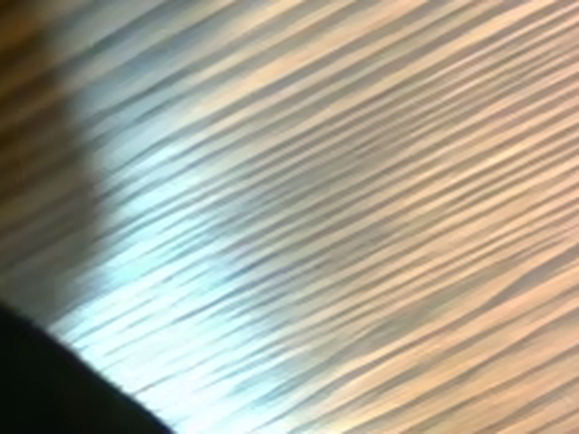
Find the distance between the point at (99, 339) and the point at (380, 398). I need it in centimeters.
5.8

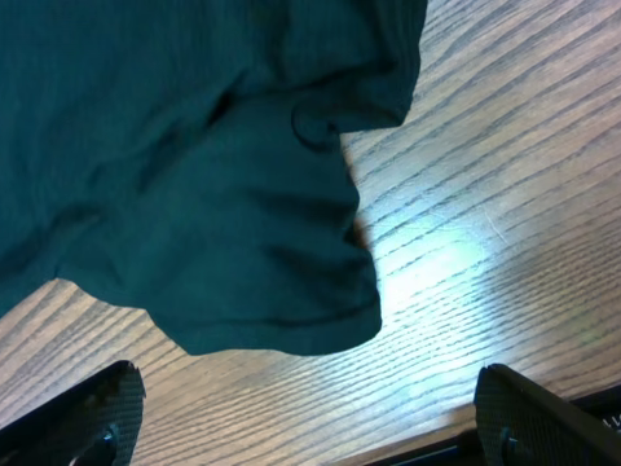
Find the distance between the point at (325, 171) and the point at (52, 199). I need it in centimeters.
14.3

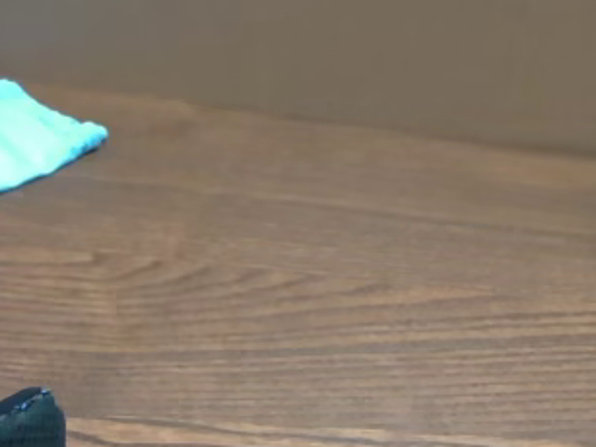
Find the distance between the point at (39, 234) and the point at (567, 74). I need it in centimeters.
48.8

